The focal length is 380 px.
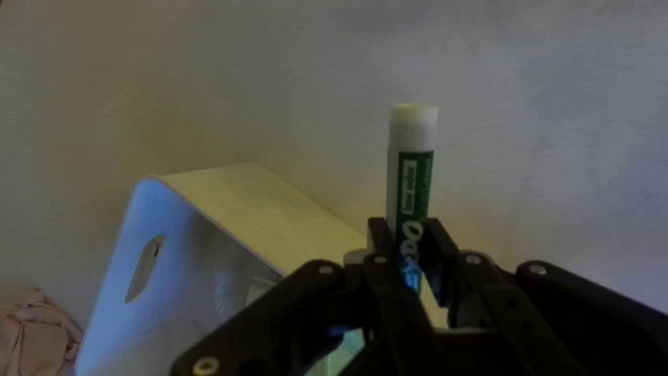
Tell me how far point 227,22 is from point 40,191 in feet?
1.539

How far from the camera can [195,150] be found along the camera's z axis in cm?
50.6

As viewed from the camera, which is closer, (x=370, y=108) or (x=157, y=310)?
(x=370, y=108)

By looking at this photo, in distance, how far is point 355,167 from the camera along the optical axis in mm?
427

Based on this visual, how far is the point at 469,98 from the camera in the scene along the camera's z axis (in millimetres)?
369

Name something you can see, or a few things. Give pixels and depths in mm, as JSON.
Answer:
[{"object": "marker", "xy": [409, 178], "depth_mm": 151}]

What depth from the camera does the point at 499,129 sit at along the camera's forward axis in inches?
14.41

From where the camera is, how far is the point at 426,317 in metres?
0.092

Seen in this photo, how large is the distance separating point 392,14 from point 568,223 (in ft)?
0.864

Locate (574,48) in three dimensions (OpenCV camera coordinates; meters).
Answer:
(0.206, -0.122, 0.331)

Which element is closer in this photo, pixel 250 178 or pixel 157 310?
pixel 250 178

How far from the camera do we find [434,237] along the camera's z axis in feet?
0.491

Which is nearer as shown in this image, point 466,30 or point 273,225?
point 273,225

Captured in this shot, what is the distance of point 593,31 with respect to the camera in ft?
1.061

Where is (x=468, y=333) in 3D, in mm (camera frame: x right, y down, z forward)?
(33, 36, 96)

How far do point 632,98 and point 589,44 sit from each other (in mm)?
59

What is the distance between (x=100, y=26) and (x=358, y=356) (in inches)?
23.78

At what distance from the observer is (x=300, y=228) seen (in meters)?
0.362
